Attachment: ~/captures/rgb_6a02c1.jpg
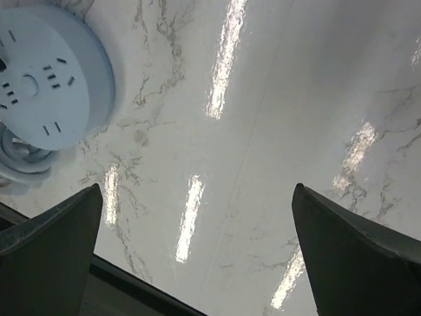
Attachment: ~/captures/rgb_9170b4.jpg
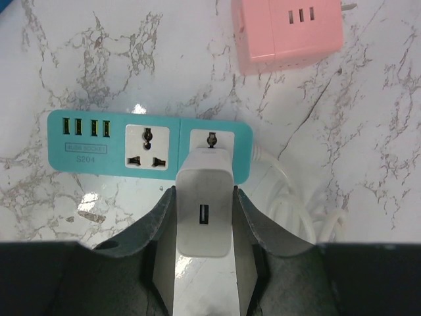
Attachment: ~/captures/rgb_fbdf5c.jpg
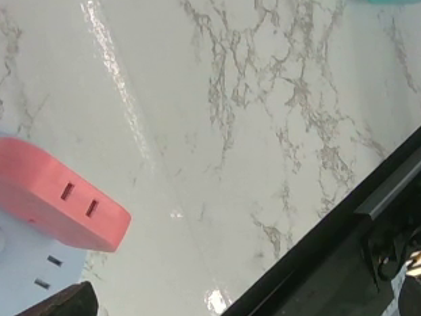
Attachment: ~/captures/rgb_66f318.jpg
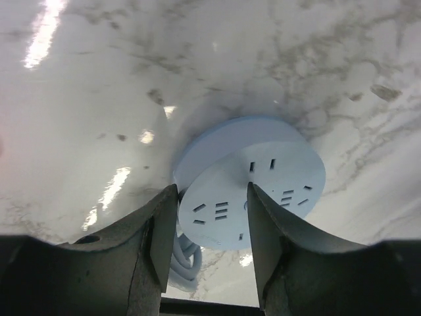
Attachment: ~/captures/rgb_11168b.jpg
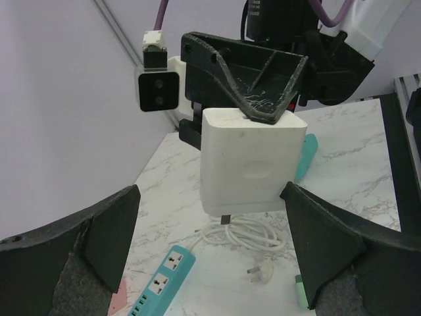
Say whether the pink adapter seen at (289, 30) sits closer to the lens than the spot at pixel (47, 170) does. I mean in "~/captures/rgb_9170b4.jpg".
yes

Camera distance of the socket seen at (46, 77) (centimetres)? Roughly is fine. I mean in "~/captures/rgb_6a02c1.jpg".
22

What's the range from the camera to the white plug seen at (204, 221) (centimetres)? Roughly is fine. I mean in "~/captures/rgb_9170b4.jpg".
14

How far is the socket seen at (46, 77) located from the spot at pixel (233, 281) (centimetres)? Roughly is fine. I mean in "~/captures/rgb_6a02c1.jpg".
22

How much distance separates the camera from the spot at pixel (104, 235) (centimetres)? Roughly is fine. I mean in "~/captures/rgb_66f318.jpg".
8

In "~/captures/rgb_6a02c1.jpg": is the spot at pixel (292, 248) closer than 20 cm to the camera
no

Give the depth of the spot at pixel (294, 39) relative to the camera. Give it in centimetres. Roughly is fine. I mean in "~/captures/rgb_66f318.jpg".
13

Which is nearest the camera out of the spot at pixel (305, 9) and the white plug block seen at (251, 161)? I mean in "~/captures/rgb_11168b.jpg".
white plug block seen at (251, 161)

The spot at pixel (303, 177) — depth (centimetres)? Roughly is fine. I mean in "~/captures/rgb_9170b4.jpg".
23

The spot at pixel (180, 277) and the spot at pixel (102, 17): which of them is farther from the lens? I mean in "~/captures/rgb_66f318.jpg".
spot at pixel (180, 277)

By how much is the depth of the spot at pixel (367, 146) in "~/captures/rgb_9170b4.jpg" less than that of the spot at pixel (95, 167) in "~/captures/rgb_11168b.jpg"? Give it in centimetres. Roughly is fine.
51

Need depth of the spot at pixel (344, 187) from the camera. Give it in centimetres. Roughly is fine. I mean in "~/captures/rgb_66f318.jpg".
23

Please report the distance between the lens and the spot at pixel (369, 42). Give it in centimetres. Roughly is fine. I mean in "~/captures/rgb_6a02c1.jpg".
17

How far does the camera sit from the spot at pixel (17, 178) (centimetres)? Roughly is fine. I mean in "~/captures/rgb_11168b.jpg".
57

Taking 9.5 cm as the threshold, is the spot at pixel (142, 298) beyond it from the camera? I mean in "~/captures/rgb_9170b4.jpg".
no

